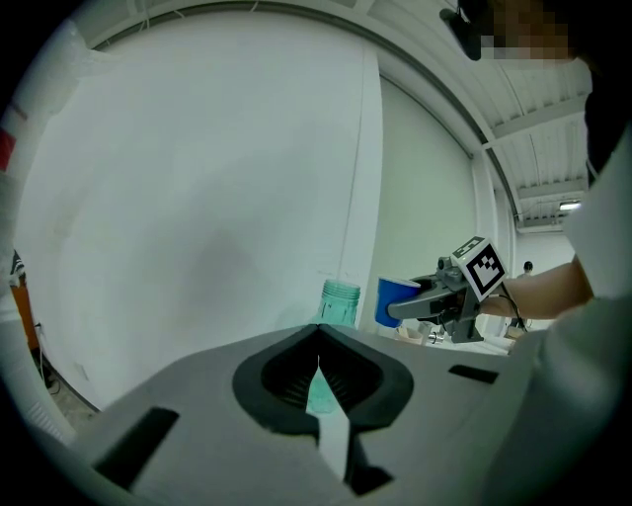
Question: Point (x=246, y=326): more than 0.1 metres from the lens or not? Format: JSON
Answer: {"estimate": true}

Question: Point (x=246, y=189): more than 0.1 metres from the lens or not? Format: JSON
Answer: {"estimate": true}

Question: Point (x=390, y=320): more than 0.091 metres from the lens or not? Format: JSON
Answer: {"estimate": true}

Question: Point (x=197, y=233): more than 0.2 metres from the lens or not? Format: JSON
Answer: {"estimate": true}

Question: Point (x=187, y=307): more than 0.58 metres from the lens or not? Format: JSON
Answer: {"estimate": false}

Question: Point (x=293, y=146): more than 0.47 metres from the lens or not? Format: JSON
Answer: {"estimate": false}

